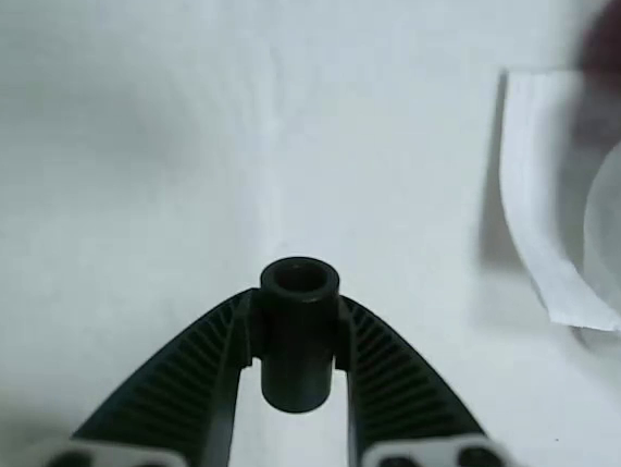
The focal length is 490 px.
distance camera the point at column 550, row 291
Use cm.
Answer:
20.6 cm
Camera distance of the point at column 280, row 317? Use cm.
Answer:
12.6 cm
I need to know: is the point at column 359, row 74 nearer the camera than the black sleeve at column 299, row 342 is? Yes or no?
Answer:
no
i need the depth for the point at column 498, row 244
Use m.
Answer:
0.233 m
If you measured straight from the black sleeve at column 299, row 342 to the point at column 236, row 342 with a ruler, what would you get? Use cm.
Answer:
1.9 cm
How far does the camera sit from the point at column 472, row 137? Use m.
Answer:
0.219 m
